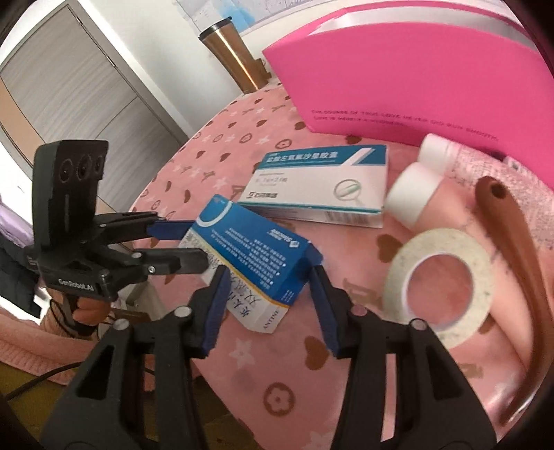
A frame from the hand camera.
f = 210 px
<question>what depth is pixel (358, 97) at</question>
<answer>139 millimeters</answer>
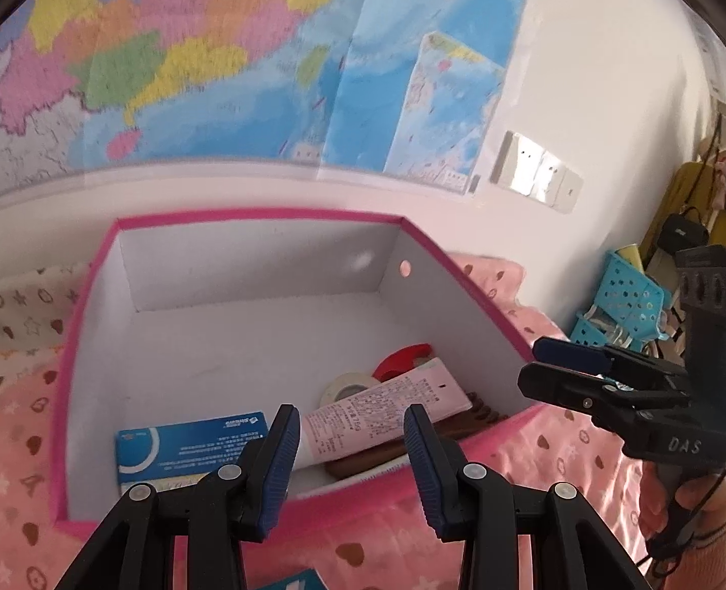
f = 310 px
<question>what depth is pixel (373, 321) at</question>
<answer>329 millimeters</answer>
